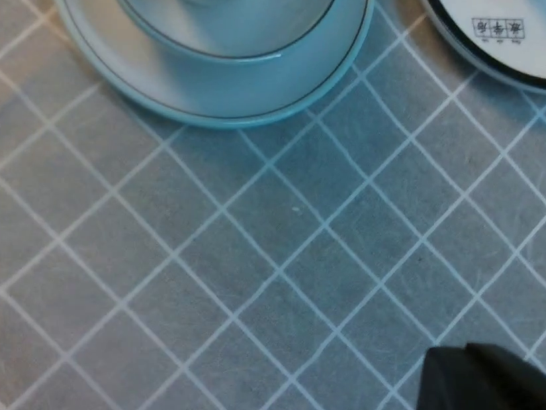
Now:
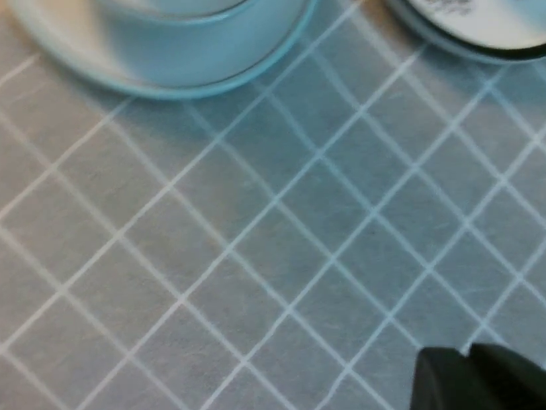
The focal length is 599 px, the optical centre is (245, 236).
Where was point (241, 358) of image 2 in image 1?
[289, 376]
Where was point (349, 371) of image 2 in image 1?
[393, 394]
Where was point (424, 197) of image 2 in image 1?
[472, 224]
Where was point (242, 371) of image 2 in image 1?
[289, 388]
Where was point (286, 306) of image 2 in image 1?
[334, 328]
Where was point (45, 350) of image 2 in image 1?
[103, 361]
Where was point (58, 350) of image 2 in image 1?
[115, 362]
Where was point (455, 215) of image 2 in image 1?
[504, 244]
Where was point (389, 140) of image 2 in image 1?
[438, 167]
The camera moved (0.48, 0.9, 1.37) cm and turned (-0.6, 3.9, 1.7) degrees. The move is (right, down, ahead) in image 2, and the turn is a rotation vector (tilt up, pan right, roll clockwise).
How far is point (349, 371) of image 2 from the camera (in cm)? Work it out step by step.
In image 1: (393, 394)
Lens distortion: small
With the camera's turn undone = (393, 394) rotated by (0.6, -3.9, -1.7) degrees = (354, 381)
Shift in y = 381 - 371 = 10 px
Pixels from centre = 381 - 236 = 145 px
Depth = (focal length * move down - pixels from centre * move ahead) / shift = (599 * 0.9 - 145 * 1.37) / 10 = (539.1 - 198.65) / 10 = 340.45 / 10 = 34.0 cm
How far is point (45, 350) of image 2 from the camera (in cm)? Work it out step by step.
In image 1: (103, 361)
Lens distortion: small
With the camera's turn undone = (103, 361) rotated by (0.6, -3.9, -1.7) degrees = (63, 362)
Shift in x = 63 - 45 = 18 px
Pixels from centre = 63 - 245 = -182 px
Depth = (focal length * move right - pixels from centre * move ahead) / shift = (599 * 0.48 - (-182) * 1.37) / 18 = (287.52 - (-249.34)) / 18 = 536.86 / 18 = 29.8 cm
